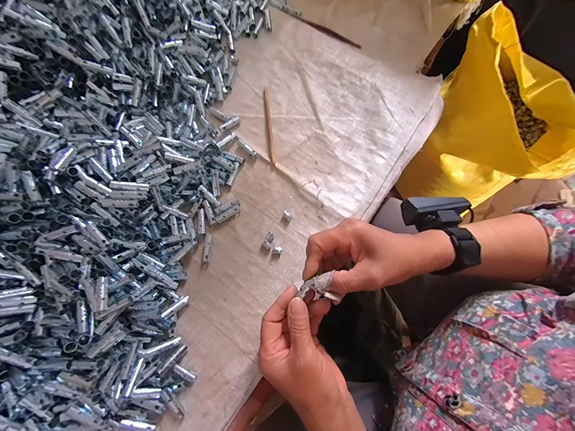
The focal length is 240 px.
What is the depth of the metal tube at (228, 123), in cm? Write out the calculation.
Edge pixels: (220, 131), (240, 118)
Physical span: about 3.9 cm
Apparent span = sqrt((240 - 220)^2 + (131 - 118)^2) = 24 px
Distance from the camera = focal length * physical span / apparent span = 240 * 3.9 / 24 = 39.0 cm
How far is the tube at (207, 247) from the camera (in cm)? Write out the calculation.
Edge pixels: (208, 234), (205, 263)
Physical span: about 4.3 cm
Apparent span = sqrt((208 - 205)^2 + (263 - 234)^2) = 29 px
Distance from the camera = focal length * physical span / apparent span = 240 * 4.3 / 29 = 35.6 cm
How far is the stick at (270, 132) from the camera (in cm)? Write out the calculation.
Edge pixels: (264, 88), (272, 166)
Physical span: about 12.9 cm
Apparent span = sqrt((272 - 264)^2 + (166 - 88)^2) = 78 px
Distance from the camera = focal length * physical span / apparent span = 240 * 12.9 / 78 = 39.7 cm
